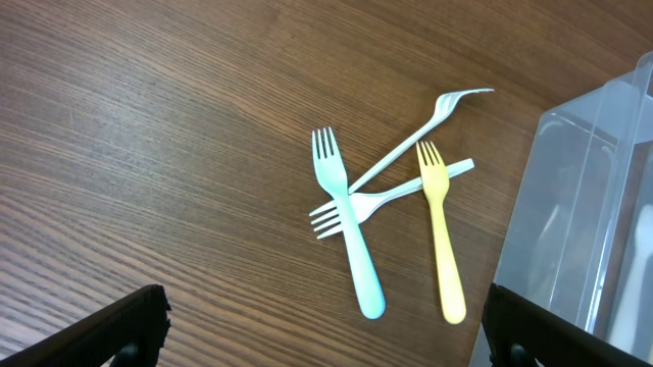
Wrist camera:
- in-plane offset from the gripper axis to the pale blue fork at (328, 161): right by 0.1 centimeters and down by 3.1 centimeters
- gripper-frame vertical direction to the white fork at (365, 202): down
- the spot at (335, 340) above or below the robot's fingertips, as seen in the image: below
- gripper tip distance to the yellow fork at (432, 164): 22.3 centimeters
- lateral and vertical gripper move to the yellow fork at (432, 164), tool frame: right by 9.3 centimeters and down by 4.1 centimeters
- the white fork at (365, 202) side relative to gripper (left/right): right
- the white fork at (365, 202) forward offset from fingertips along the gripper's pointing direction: 16.8 centimeters
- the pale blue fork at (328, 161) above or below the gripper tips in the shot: above
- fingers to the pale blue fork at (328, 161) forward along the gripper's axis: 18.1 centimeters
